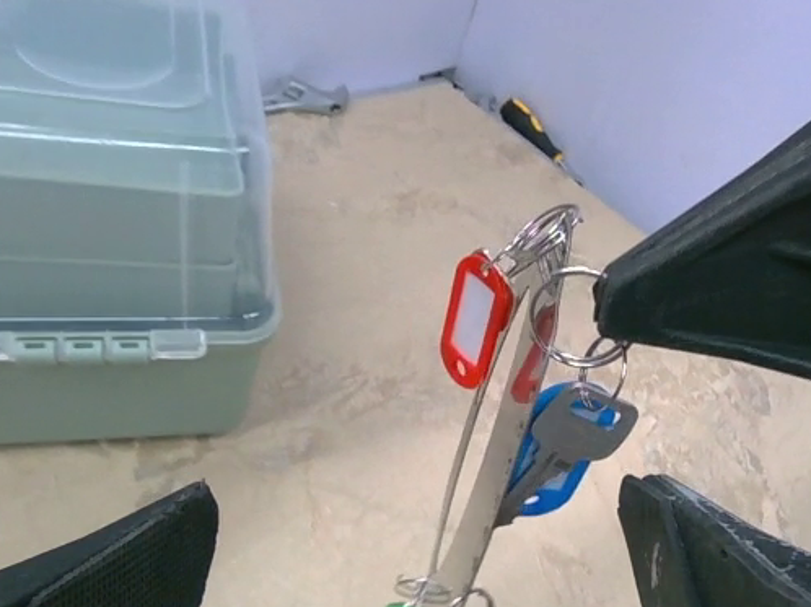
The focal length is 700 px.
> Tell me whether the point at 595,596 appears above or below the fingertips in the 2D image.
below
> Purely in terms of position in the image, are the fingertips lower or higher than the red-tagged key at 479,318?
lower
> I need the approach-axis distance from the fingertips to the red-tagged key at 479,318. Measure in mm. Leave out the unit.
34
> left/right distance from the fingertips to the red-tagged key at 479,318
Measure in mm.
right by 11
